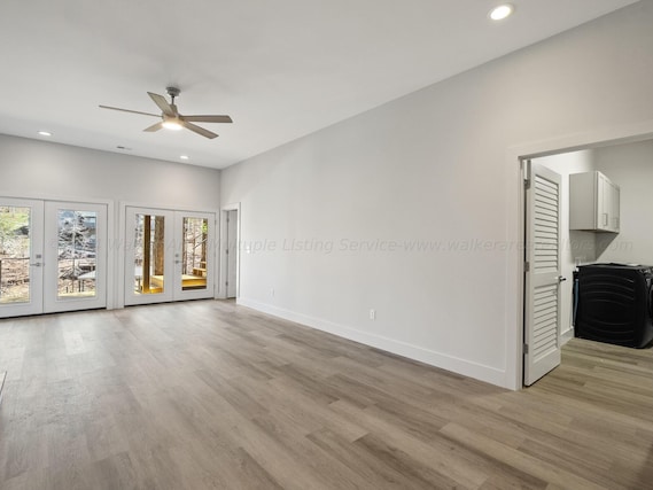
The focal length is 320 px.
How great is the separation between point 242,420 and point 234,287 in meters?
5.84

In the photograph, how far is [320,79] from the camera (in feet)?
11.6

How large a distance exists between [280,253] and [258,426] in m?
3.65

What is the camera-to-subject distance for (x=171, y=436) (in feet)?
7.33

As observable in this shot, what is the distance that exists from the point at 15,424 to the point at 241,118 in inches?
155

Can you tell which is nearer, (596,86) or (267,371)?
(596,86)

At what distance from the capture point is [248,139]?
219 inches

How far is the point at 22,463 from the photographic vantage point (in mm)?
1985

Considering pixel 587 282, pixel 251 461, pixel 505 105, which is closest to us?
pixel 251 461

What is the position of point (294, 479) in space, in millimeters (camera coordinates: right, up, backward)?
(-176, -1304, -1814)

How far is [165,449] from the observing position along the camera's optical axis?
6.88 feet

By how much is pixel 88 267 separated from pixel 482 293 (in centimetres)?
688

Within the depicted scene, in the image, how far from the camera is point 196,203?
7545mm

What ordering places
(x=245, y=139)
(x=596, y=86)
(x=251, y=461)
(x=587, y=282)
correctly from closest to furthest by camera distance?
1. (x=251, y=461)
2. (x=596, y=86)
3. (x=587, y=282)
4. (x=245, y=139)

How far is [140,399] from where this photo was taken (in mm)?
2751

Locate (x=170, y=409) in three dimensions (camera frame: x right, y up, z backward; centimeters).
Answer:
(-122, -129, -260)

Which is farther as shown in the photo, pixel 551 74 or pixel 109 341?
pixel 109 341

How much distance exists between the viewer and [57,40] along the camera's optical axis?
117 inches

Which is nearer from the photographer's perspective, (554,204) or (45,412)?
(45,412)

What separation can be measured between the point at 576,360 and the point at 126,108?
636 centimetres

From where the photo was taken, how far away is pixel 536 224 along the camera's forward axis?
3059 millimetres

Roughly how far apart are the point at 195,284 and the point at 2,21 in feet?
18.3

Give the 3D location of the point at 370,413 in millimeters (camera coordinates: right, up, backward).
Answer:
(340, -1303, -2490)
